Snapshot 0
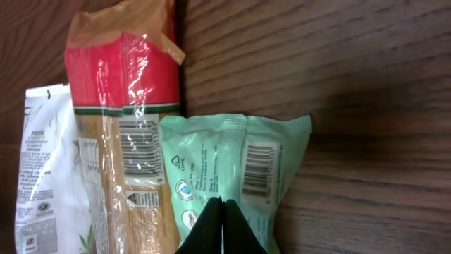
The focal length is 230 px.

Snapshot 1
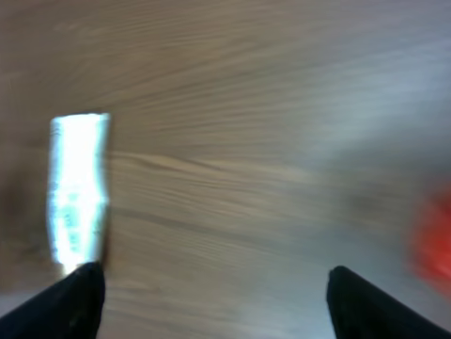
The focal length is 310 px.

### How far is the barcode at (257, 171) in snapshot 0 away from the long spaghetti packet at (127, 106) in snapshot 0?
0.086 metres

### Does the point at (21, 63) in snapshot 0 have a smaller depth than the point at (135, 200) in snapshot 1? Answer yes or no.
yes

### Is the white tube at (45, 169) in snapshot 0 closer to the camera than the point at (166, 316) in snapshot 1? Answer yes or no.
yes

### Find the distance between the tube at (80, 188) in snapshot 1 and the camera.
0.378 metres

